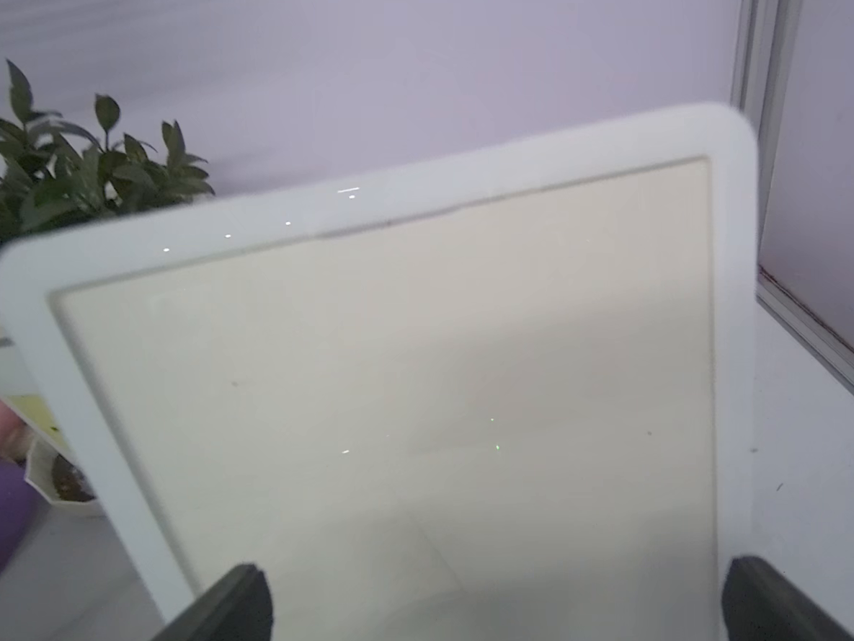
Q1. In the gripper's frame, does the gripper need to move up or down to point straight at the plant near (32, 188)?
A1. up

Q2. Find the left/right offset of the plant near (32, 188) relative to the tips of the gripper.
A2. 9.2 in to the left

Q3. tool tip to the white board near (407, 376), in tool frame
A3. 0.9 in to the left; 0.8 in up; 1.6 in forward

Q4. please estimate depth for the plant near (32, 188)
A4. roughly 9.7 in

